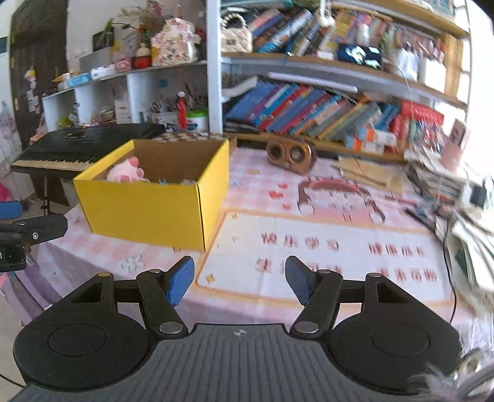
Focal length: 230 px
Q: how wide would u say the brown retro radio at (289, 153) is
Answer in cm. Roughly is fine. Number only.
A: 9
